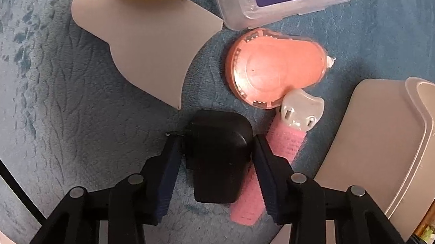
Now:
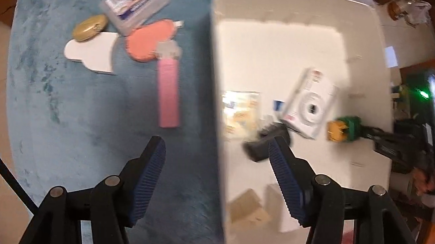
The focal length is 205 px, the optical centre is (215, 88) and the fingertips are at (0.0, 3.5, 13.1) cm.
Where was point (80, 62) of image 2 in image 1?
[102, 44]
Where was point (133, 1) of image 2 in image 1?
out of view
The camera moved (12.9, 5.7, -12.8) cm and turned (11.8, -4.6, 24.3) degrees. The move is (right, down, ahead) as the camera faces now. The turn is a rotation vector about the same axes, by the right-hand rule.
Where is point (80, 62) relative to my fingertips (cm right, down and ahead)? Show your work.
Same point in image 1: (102, 44)
Lens distortion: noticeable, but triangulation still works here
Corrected for the turn = (102, 44) rotated by (-11.8, 4.6, -24.3) degrees = (123, 131)
Parallax in y = 131 - 62 = 69 px
Pixels from centre = 131 - 88 = 43 px
Depth = (focal length × move down - pixels from centre × move ahead) / parallax = (205 × 5.7 - 43 × (-12.8)) / 69 = (1168.5 - (-550.4)) / 69 = 1718.9 / 69 = 24.9 cm
Right of the camera ≈ -19.5 cm
Down from the camera ≈ -3.7 cm
Offset = (right, down, depth) - fingertips = (-19.5, -3.7, 24.9) - (0.0, 3.5, 13.1) = (-19.5, -7.2, 11.8) cm
If I closed now, would that point be between the fingertips? no
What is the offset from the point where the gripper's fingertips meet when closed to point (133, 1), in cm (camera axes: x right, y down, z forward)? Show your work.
Same point in image 1: out of view, so can't triangulate
Depth ≈ 22.8 cm
Right of the camera ≈ -10.4 cm
Down from the camera ≈ -11.0 cm
Offset = (right, down, depth) - fingertips = (-10.4, -11.0, 22.8) - (0.0, 3.5, 13.1) = (-10.4, -14.5, 9.7) cm
If I closed now, would that point be between the fingertips? no
